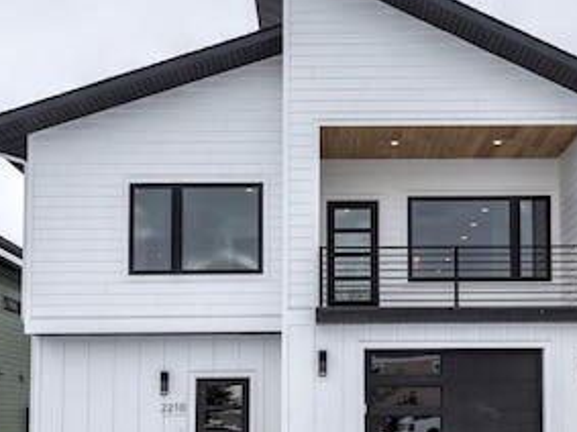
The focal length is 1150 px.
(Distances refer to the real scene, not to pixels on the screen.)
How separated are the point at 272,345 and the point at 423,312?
2.27 m

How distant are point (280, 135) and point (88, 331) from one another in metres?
3.75

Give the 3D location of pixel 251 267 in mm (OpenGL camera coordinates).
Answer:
(-506, -720, -15947)

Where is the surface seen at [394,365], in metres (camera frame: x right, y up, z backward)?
(1.42, -2.00, -15.30)

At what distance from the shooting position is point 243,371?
52.5ft

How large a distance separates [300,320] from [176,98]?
360 cm

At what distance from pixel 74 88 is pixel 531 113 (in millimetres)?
6151

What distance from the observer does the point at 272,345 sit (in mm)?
16027

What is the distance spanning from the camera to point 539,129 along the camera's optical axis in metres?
15.5

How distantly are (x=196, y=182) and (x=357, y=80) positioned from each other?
266cm

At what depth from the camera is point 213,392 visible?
1603 centimetres

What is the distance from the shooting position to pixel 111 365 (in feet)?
52.5

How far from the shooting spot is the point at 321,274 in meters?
15.5

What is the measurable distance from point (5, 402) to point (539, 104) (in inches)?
556

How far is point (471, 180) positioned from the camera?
660 inches

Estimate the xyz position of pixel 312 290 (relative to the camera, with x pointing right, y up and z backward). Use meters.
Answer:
(0.33, -0.98, -15.13)

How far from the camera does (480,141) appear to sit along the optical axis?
16020 millimetres

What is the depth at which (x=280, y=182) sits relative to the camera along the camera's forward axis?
15899 millimetres
